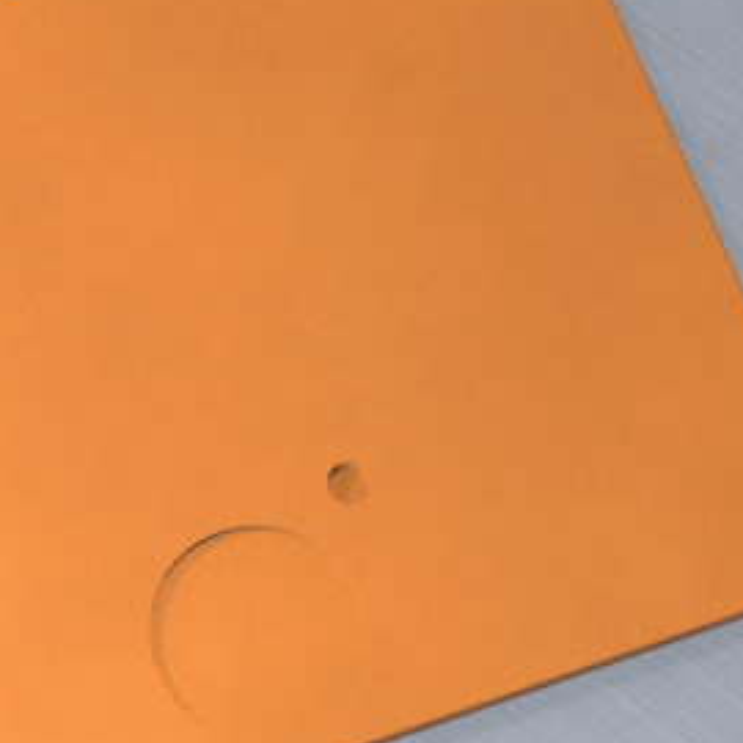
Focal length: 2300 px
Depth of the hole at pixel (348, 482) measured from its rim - 7 millimeters
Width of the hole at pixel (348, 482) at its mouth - 9 millimeters
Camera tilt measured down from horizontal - 70°
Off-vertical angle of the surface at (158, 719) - 90°
